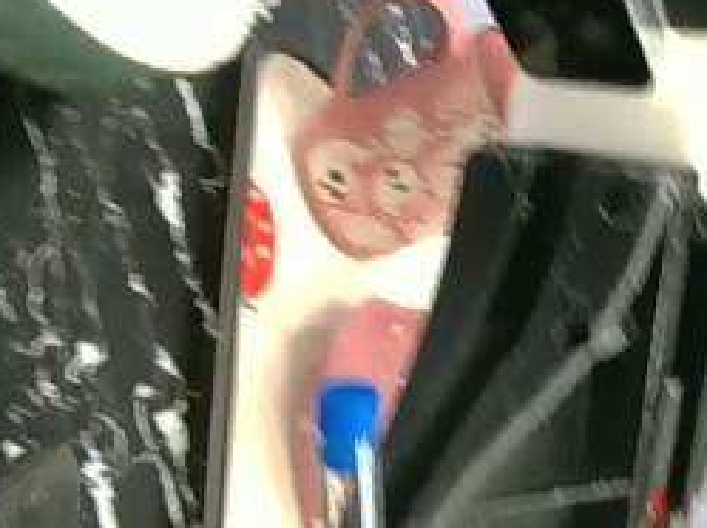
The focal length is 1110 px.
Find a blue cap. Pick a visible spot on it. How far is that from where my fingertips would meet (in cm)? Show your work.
Where the fingertips would meet: pixel (407, 483), depth ≈ 14.9 cm
Blue cap: pixel (350, 401), depth ≈ 21.7 cm
Ahead = object depth − fingertip depth = 21.7 − 14.9 = 6.8 cm
Right of the fingertips ≈ -1.2 cm
Down from the fingertips ≈ -0.7 cm
Distance = √(ahead² + right² + down²) = √(6.8² + (-1.2)² + (-0.7)²) = 6.9 cm
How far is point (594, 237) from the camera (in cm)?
25.4
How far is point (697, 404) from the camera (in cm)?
27.5
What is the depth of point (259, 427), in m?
0.49
